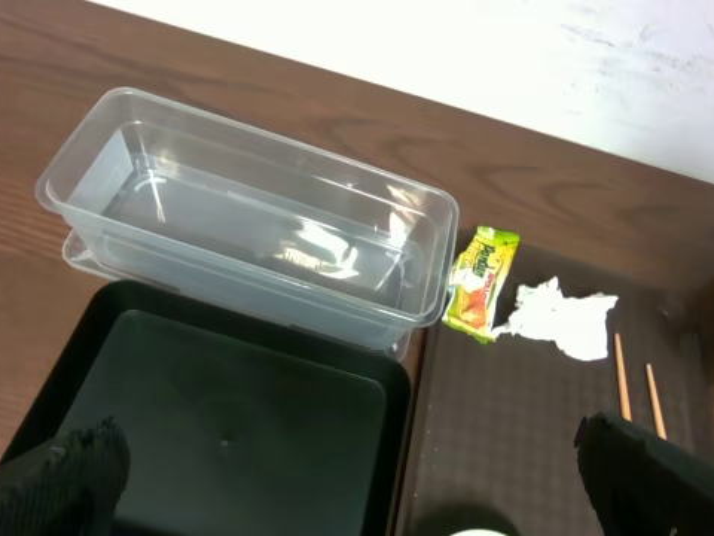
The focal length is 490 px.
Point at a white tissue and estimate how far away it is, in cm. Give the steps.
Pixel: (560, 319)
Endpoints: (516, 303), (606, 330)
Apparent span = √((606 − 516)² + (330 − 303)²) = 94 px
Physical span ≈ 9.3 cm
Distance = focal length × physical span / apparent span = 490 × 9.3 / 94 = 48.5 cm
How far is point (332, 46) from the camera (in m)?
0.59
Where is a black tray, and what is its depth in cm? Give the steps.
Pixel: (259, 410)
Endpoints: (47, 381), (394, 485)
Apparent span = √((394 − 47)² + (485 − 381)²) = 362 px
Physical span ≈ 27.5 cm
Distance = focal length × physical span / apparent span = 490 × 27.5 / 362 = 37.2 cm
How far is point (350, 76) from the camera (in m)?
0.62
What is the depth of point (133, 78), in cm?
55.5
